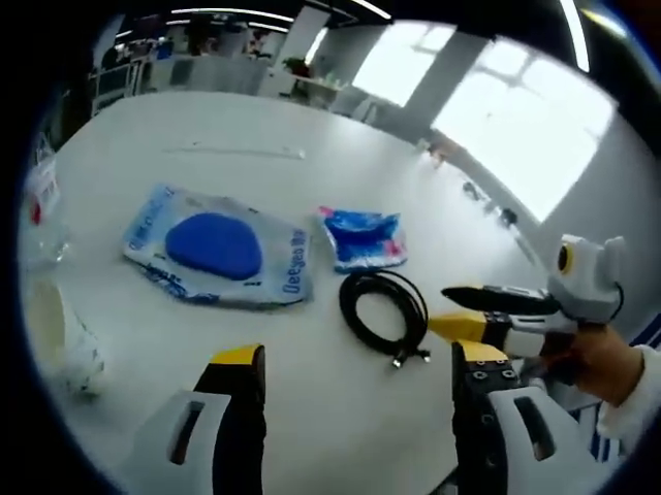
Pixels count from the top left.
Q1. Compute the depth of point 196,212 in camera coordinates.
A1. 20.2 cm or so.

Q2. dist point 356,76 to point 167,306?
A2. Roughly 459.1 cm in a straight line.

Q3. Could you tell me how far apart point 521,172 and point 196,212 really are?
A3. 247.3 cm

